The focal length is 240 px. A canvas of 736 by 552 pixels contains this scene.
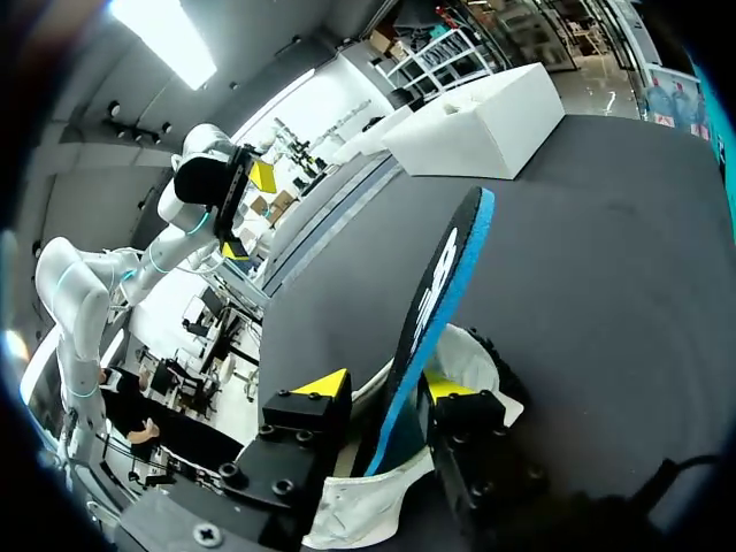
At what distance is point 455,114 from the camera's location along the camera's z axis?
302 millimetres

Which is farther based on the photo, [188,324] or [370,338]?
[188,324]

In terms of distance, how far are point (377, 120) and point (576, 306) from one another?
4654mm

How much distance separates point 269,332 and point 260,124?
463.5cm

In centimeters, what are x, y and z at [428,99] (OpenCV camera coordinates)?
(79.5, -339.6, 347.0)

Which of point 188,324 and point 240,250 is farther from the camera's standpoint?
point 188,324

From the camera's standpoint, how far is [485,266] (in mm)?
284

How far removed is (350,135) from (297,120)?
43.16 inches

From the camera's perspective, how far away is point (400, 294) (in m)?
0.361

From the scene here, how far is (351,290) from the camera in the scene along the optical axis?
47.0 centimetres

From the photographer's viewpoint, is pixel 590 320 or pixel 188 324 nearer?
pixel 590 320

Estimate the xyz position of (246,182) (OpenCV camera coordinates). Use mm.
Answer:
(-192, -140, 273)

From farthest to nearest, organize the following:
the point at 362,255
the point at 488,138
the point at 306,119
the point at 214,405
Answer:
the point at 306,119
the point at 214,405
the point at 362,255
the point at 488,138

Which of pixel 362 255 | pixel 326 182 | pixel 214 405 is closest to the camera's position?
pixel 362 255

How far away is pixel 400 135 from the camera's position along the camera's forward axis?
1.588 feet

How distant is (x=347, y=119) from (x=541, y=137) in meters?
3.834

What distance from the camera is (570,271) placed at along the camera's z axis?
0.196m

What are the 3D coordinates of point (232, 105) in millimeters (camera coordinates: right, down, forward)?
(-2792, -3258, 2837)

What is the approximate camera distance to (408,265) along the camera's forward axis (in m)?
0.395

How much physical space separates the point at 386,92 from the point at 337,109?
3.463ft

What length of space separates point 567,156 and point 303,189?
400.2 cm

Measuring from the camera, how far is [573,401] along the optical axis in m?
0.132

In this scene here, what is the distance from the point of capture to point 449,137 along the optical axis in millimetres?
370
